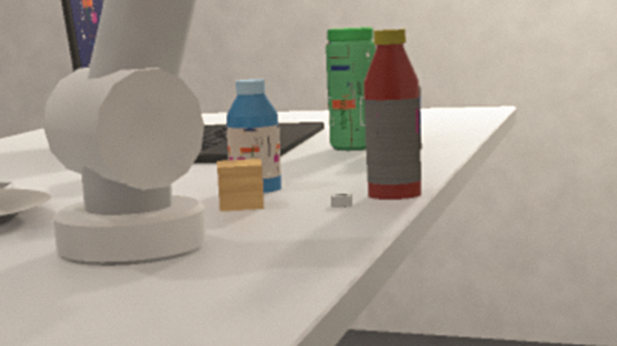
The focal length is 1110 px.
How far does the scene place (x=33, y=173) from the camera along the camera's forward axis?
1.36m

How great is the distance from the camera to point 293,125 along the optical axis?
5.403 ft

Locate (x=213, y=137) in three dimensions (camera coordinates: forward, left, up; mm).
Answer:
(1529, 131, 49)

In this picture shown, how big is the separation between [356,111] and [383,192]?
0.36 meters

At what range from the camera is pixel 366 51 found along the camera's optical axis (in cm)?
140.1

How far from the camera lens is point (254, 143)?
3.673 ft

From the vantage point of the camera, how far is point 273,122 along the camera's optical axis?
112.8 cm

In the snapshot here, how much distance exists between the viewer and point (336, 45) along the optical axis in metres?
1.40

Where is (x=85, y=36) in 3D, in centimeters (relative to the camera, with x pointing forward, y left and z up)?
(140.9, 28.2, 17.3)

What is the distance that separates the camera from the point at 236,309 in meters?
0.69

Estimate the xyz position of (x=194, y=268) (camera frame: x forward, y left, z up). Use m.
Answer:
(0.812, 0.084, -0.070)

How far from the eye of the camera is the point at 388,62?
1044mm

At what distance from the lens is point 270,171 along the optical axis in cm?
112.9
